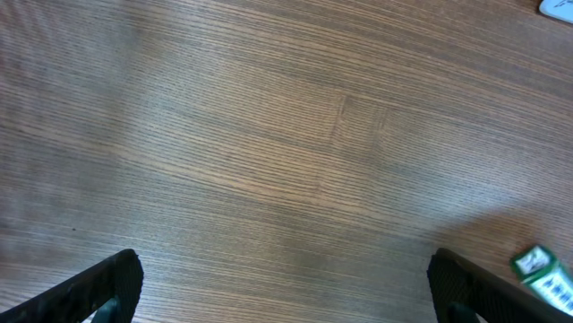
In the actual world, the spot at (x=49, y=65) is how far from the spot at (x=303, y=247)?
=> 240 mm
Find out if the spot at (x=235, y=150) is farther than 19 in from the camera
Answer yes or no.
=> No
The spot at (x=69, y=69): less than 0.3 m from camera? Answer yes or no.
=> Yes
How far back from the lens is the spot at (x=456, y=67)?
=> 243 mm
